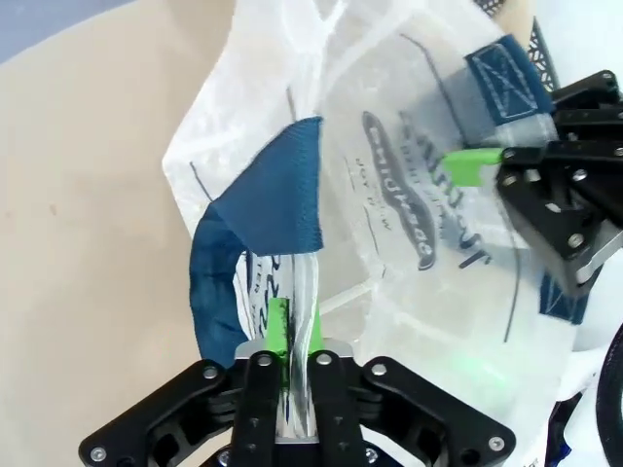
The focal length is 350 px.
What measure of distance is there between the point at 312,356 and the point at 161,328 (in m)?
0.29

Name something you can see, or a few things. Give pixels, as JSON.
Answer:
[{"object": "navy strap", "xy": [274, 195]}]

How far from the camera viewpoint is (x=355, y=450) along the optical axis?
0.241 ft

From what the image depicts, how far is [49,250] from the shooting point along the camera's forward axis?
0.30 metres

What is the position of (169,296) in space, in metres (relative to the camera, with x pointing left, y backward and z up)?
(0.160, -0.352, -0.048)

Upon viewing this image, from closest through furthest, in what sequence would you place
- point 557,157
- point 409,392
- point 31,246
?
1. point 409,392
2. point 557,157
3. point 31,246

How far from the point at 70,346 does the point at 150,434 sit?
331 mm

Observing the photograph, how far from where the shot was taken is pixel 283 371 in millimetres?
108

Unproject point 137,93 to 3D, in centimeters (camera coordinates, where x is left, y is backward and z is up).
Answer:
(19.7, -32.1, 17.1)

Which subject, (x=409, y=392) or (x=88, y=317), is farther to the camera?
(x=88, y=317)

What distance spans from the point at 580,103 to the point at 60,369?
20.15 inches

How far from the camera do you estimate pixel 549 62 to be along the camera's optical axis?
0.22 metres

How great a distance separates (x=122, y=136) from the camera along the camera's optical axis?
0.32 metres

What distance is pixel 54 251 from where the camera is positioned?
30.0 centimetres

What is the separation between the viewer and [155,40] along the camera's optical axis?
1.050 ft

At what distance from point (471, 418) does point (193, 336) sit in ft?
1.10

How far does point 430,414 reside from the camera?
88 mm

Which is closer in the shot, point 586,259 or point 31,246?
point 586,259
